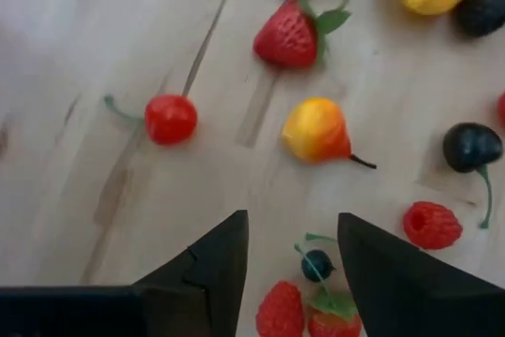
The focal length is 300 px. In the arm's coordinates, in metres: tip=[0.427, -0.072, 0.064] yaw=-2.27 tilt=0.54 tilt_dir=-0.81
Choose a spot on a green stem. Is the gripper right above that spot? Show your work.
Green stem: at (311, 264)
Spot straight below the gripper: (281, 225)
Offset right in the picture ≈ 0.014 m
Offset up in the picture ≈ -0.018 m
Picture right, in the arm's axes = (cos(yaw), sin(yaw)) = (cos(-2.27), sin(-2.27)) = (-0.644, -0.765)
Picture up, in the arm's axes = (-sin(yaw), cos(yaw)) = (0.765, -0.644)
Move = offset right × picture right + offset up × picture up = 0.014 × (-0.644, -0.765) + (-0.018) × (0.765, -0.644) = (-0.023, 0.001) m
Target = tip + move = (0.427, -0.072) + (-0.023, 0.001) = (0.404, -0.071) m
Distance to move = √((-0.023)² + 0.001²) = 0.023 m
Lined up (within 0.02 m)? 0.023 ≥ 0.02, so no
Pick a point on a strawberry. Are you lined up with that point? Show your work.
Strawberry: at (288, 39)
Spot straight below the gripper: (281, 225)
Offset right in the picture ≈ 0.001 m
Offset up in the picture ≈ 0.084 m
Picture right, in the arm's axes = (cos(yaw), sin(yaw)) = (cos(-2.27), sin(-2.27)) = (-0.644, -0.765)
Picture up, in the arm's axes = (-sin(yaw), cos(yaw)) = (0.765, -0.644)
Move = offset right × picture right + offset up × picture up = 0.001 × (-0.644, -0.765) + 0.084 × (0.765, -0.644) = (0.064, -0.055) m
Target = tip + move = (0.427, -0.072) + (0.064, -0.055) = (0.491, -0.127) m
Distance to move = √(0.064² + (-0.055)²) = 0.084 m
Lined up (within 0.02 m)? 0.084 ≥ 0.02, so no
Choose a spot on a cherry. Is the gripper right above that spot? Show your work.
Cherry: at (171, 118)
Spot straight below the gripper: (281, 225)
Offset right in the picture ≈ -0.053 m
Offset up in the picture ≈ 0.049 m
Picture right, in the arm's axes = (cos(yaw), sin(yaw)) = (cos(-2.27), sin(-2.27)) = (-0.644, -0.765)
Picture up, in the arm's axes = (-sin(yaw), cos(yaw)) = (0.765, -0.644)
Move = offset right × picture right + offset up × picture up = -0.053 × (-0.644, -0.765) + 0.049 × (0.765, -0.644) = (0.072, 0.009) m
Target = tip + move = (0.427, -0.072) + (0.072, 0.009) = (0.499, -0.063) m
Distance to move = √(0.072² + 0.009²) = 0.073 m
Lined up (within 0.02 m)? 0.073 ≥ 0.02, so no
